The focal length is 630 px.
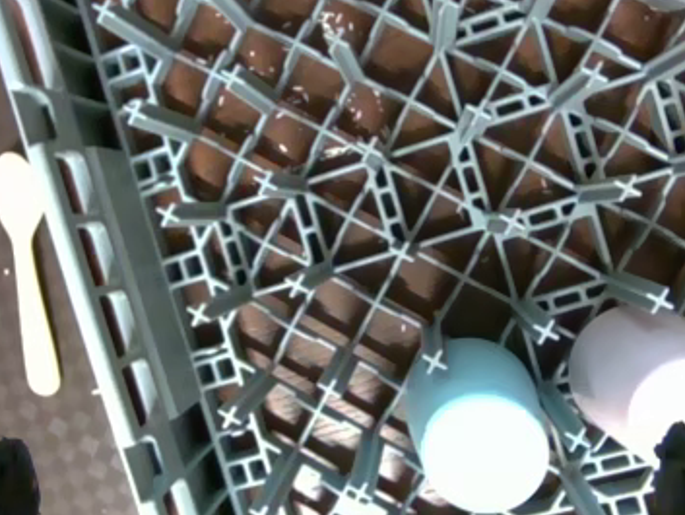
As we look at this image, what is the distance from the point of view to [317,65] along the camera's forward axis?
384 mm

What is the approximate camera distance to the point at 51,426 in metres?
0.425

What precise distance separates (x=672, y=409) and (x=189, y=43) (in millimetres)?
337

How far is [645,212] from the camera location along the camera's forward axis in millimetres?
358

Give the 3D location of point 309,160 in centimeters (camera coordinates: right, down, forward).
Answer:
(-2.0, -5.8, 37.6)

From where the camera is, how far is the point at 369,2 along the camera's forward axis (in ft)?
1.187

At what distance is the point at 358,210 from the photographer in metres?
0.380

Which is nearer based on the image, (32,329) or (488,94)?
(488,94)

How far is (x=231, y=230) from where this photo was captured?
0.394m

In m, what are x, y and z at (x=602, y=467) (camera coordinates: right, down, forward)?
(0.152, 0.122, 0.368)

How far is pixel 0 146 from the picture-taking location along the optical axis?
41.6cm

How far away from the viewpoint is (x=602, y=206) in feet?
1.186

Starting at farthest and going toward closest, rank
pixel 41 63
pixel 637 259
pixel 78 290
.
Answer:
pixel 637 259 > pixel 41 63 > pixel 78 290

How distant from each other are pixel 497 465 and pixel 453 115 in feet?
0.650

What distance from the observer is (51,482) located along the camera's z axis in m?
0.428

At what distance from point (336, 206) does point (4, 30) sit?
7.72 inches

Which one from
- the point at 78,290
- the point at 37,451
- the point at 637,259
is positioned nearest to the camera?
the point at 78,290

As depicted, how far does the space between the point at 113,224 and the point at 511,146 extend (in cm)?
23.3

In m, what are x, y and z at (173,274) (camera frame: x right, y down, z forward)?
(-0.108, 0.011, 0.402)

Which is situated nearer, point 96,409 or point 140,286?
point 140,286

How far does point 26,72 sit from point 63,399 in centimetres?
21.9

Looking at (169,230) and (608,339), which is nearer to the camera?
(608,339)

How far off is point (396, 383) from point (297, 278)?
8.6cm
